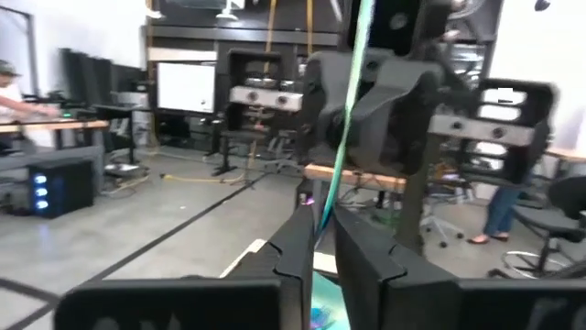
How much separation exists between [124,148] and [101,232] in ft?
7.908

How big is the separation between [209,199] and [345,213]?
3.669m

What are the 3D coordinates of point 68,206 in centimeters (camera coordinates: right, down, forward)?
(-216.6, 36.9, 278.8)

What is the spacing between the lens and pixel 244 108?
0.193 m

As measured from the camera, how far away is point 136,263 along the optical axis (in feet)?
7.058

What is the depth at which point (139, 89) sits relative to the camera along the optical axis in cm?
439.4

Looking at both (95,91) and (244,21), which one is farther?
(244,21)

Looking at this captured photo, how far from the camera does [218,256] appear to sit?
2.370m

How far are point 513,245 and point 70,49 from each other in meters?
5.911

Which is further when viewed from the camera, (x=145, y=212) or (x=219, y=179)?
(x=219, y=179)

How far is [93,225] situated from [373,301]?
3196 millimetres

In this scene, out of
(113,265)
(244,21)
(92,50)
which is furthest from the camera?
(244,21)

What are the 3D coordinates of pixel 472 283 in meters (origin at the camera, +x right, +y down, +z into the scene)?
(0.022, 0.014, 0.037)

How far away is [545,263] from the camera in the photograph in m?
2.195

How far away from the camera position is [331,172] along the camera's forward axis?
196.7 centimetres

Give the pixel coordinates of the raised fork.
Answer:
[343,137]

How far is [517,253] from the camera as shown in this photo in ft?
8.537

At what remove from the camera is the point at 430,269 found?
0.062 meters
